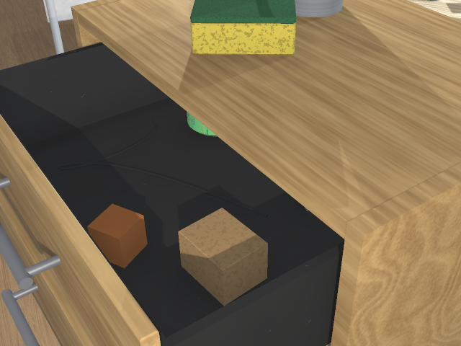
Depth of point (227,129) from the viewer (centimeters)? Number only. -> 47.5
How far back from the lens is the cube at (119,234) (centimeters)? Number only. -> 52.6
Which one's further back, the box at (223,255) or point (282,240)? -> point (282,240)
